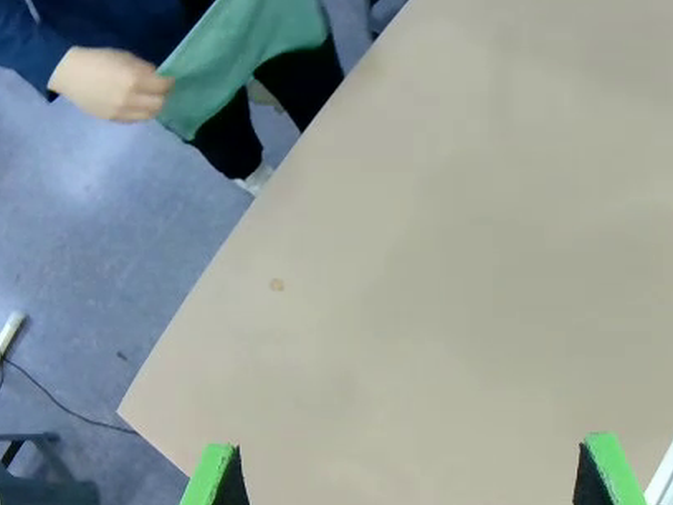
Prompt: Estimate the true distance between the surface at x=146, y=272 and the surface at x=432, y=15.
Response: About 136.3 centimetres apart.

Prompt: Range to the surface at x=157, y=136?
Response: Depth: 210.4 centimetres.

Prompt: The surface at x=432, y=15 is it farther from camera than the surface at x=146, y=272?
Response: No.

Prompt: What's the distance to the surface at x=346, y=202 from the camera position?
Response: The surface at x=346, y=202 sits about 76.7 centimetres away.

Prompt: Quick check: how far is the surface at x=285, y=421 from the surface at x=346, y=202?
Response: Best guess: 28.3 centimetres.

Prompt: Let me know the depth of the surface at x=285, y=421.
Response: Close to 68.5 centimetres.

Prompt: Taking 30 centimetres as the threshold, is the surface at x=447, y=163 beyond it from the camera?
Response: Yes.

